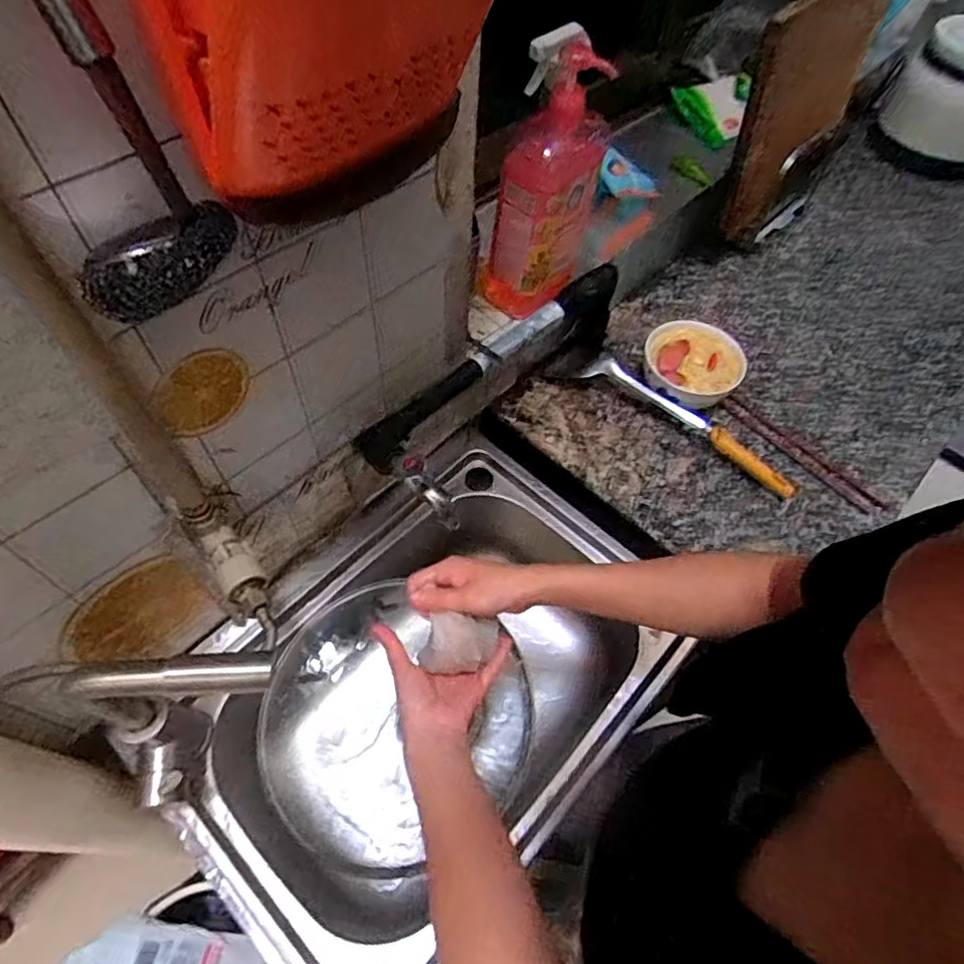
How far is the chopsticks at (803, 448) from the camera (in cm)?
81.8
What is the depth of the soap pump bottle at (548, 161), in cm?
67.4
